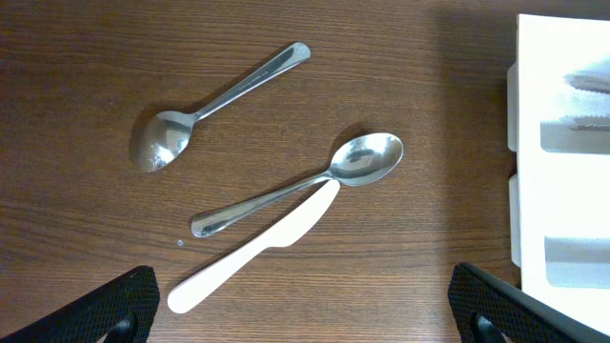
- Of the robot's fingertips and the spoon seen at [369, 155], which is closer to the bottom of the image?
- the robot's fingertips
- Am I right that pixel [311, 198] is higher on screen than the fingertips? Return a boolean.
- true
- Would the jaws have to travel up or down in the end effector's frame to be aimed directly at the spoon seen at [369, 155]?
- down
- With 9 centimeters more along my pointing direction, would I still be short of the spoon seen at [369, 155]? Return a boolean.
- true
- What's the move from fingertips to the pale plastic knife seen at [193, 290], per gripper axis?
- 9.5 centimeters left, then 13.4 centimeters down, then 12.1 centimeters forward
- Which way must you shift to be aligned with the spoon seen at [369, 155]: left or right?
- right
